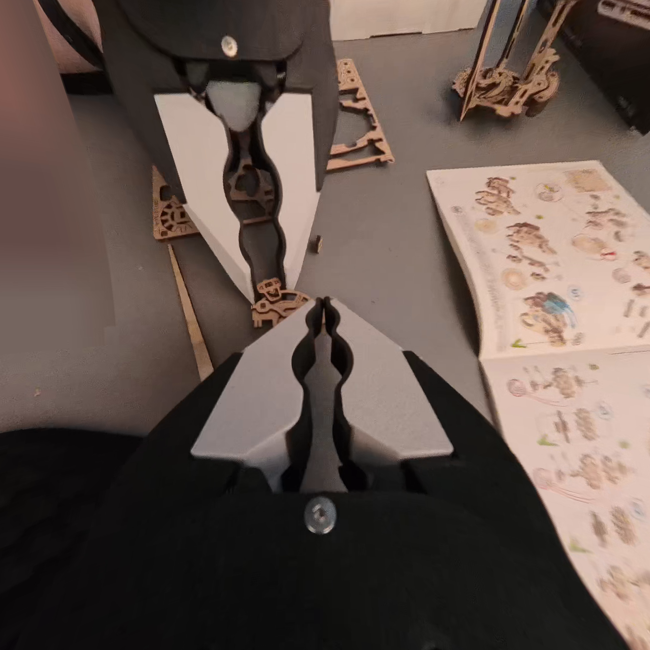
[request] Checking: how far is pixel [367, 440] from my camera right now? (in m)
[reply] About 0.07 meters from the camera.
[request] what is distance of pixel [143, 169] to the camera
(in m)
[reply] Close to 0.21 meters.
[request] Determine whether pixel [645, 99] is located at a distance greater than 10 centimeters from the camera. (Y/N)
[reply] Y
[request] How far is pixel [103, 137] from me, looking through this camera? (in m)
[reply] Pixel [103, 137] sits about 0.22 meters away.
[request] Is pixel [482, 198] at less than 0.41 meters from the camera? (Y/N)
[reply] Y
